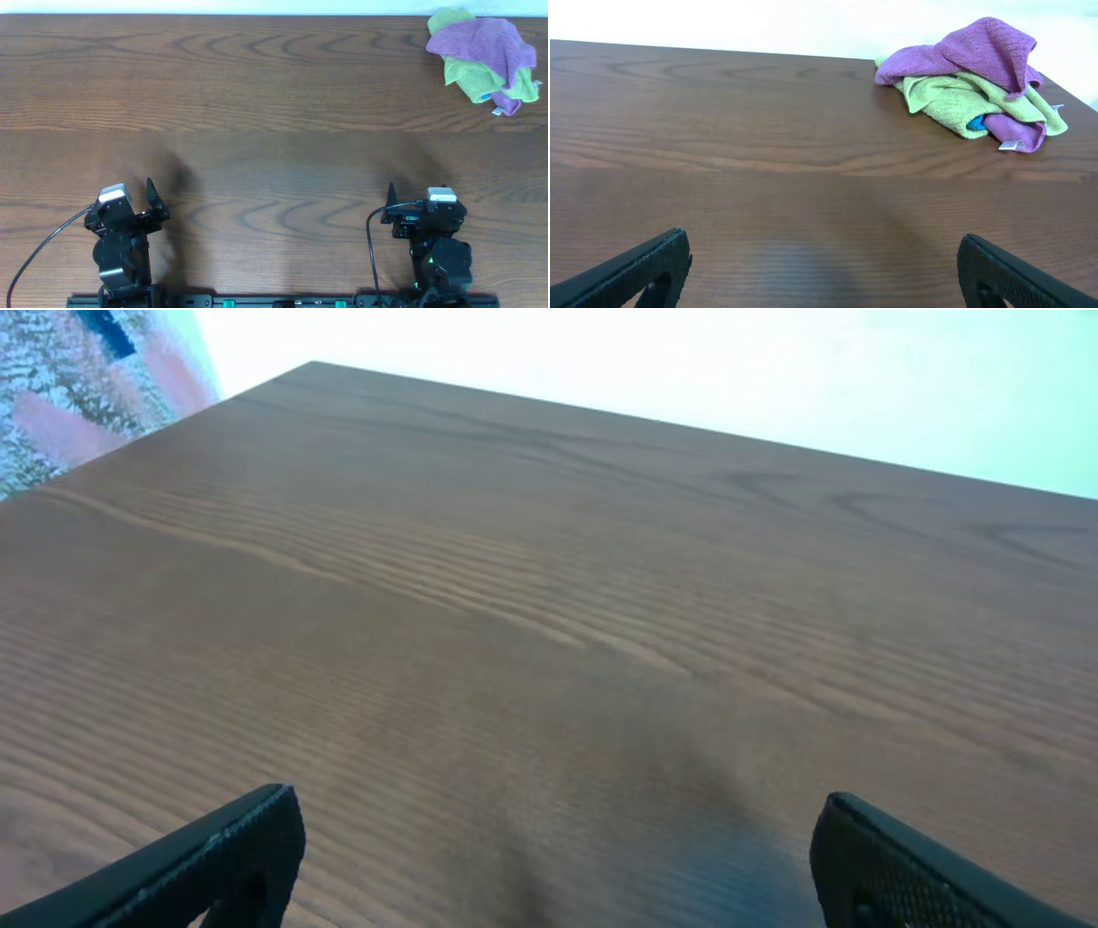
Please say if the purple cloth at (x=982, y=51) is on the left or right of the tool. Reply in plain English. It's right for the purple cloth at (x=982, y=51).
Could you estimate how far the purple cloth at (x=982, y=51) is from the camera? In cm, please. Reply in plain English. Its depth is about 38.4 centimeters.
